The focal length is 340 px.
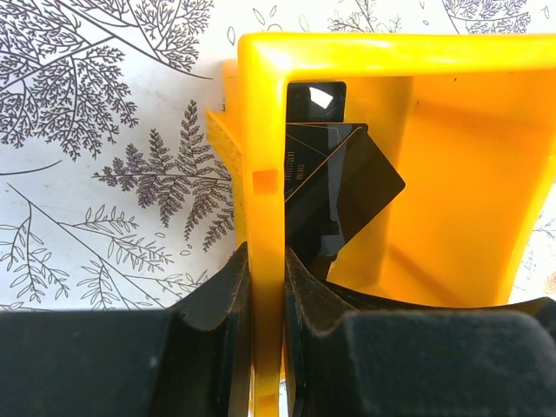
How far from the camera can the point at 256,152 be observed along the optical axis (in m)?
0.085

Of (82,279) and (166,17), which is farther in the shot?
(82,279)

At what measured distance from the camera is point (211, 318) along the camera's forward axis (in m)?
0.071

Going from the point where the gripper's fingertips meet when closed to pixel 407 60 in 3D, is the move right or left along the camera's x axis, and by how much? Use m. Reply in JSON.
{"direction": "right", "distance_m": 0.037}

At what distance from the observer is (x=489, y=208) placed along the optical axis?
14.8 cm

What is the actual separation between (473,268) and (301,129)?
0.348ft

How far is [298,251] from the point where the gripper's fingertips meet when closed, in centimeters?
3.8

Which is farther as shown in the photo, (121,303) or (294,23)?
(121,303)

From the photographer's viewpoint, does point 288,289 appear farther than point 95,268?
No

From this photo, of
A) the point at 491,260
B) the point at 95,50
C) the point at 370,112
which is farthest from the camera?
the point at 370,112

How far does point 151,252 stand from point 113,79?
3.24 inches

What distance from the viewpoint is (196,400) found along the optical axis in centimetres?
4.9

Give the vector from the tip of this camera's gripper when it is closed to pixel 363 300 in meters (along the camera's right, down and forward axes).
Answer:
(0.046, 0.025, 0.014)

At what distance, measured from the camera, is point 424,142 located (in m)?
0.176

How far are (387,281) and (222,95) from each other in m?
0.156

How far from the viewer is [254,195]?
9.0 centimetres

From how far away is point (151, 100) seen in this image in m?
0.142

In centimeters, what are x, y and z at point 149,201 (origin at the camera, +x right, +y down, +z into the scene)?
(-5.7, -0.4, 16.0)

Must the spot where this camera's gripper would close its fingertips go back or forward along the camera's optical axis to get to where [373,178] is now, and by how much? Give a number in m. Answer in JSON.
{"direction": "forward", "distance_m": 0.032}

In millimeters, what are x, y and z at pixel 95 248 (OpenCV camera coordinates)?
(-84, 17, 161)

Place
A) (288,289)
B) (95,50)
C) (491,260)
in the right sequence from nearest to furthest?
(288,289)
(95,50)
(491,260)

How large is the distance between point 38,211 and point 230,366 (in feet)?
0.430

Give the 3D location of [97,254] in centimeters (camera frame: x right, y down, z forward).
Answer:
(-8.4, 2.1, 16.3)

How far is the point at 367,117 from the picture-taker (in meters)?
0.178

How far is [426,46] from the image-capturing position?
87 millimetres

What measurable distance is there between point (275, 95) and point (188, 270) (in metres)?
0.127
